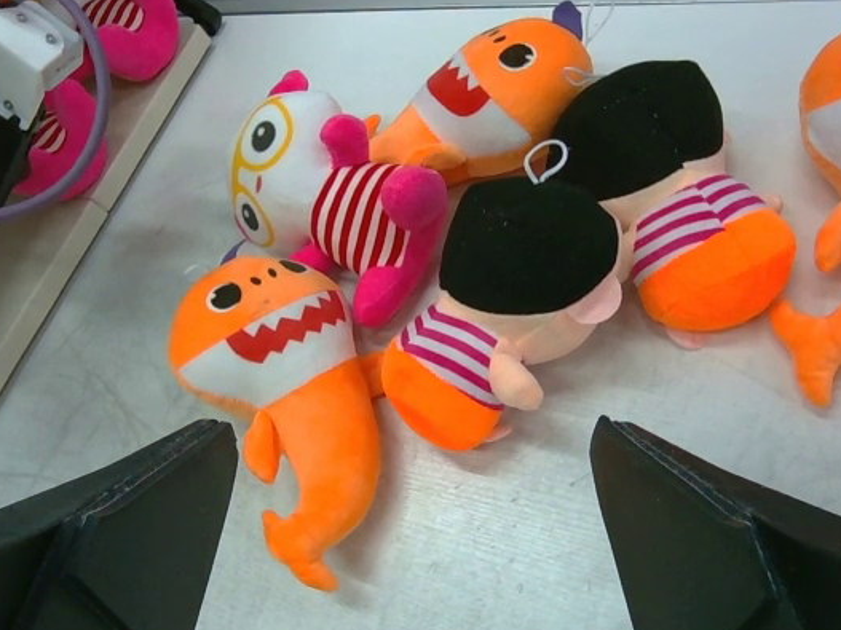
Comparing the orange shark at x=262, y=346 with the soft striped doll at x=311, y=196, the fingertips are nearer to the orange shark.
